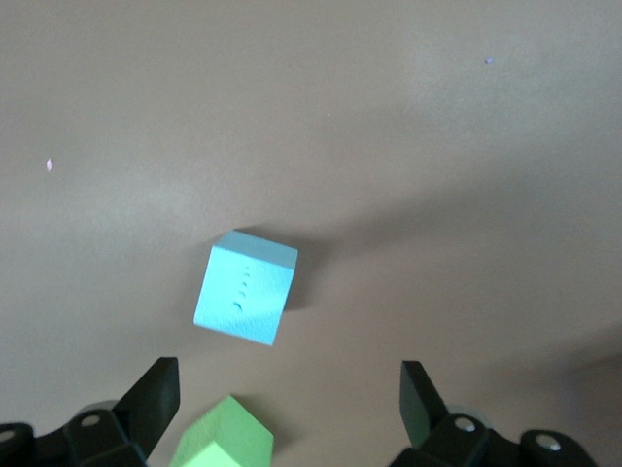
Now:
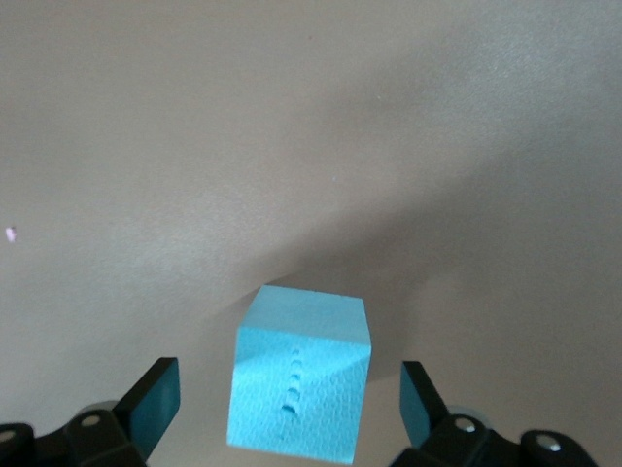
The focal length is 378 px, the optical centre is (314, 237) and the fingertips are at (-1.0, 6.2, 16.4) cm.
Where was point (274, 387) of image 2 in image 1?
[229, 288]
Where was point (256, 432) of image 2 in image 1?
[213, 316]
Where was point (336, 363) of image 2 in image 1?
[271, 278]
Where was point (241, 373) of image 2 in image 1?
[210, 275]
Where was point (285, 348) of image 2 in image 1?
[240, 264]
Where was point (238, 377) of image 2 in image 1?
[207, 278]
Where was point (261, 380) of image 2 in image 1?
[222, 283]
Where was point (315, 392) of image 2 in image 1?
[255, 295]
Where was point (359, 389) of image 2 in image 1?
[282, 296]
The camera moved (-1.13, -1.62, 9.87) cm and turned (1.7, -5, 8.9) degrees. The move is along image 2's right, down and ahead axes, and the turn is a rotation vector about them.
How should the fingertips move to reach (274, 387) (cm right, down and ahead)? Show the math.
Match in image 1: (229, 288)
Lens distortion: small
Corrected for the turn = (229, 288) rotated by (-1.7, 5, -8.9) degrees = (272, 308)
Shift in y = 308 − 387 = -79 px
Pixels from centre = 308 − 237 = 71 px
Depth = (focal length × move down − pixels from centre × move ahead) ÷ shift = (378 × (-1.62) − 71 × 9.87) ÷ (-79) = (-612.36 − 700.77) ÷ (-79) = -1313.13 ÷ (-79) = 16.6 cm
Right of the camera = (x − centre x) × depth ÷ focal length = (274 − 314) × 16.6 ÷ 378 = -1.8 cm
Down from the camera = (y − centre y) × depth ÷ focal length = (387 − 237) × 16.6 ÷ 378 = 6.6 cm
Offset = (right, down, depth) − fingertips = (-1.8, 6.6, 16.6) − (-1.0, 6.2, 16.4) = (-0.8, 0.4, 0.2) cm
Between the fingers? yes
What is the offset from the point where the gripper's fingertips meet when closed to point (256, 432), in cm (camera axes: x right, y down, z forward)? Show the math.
Match in image 1: (213, 316)
Lens distortion: small
Corrected for the turn = (213, 316) rotated by (-1.7, 5, -8.9) degrees = (261, 338)
Shift in y = 338 − 432 = -94 px
Pixels from centre = 338 − 237 = 101 px
Depth = (focal length × move down − pixels from centre × move ahead) ÷ shift = (378 × (-1.62) − 101 × 9.87) ÷ (-94) = (-612.36 − 996.87) ÷ (-94) = -1609.23 ÷ (-94) = 17.1 cm
Right of the camera = (x − centre x) × depth ÷ focal length = (256 − 314) × 17.1 ÷ 378 = -2.6 cm
Down from the camera = (y − centre y) × depth ÷ focal length = (432 − 237) × 17.1 ÷ 378 = 8.8 cm
Offset = (right, down, depth) − fingertips = (-2.6, 8.8, 17.1) − (-1.0, 6.2, 16.4) = (-1.6, 2.6, 0.7) cm
Between the fingers? no
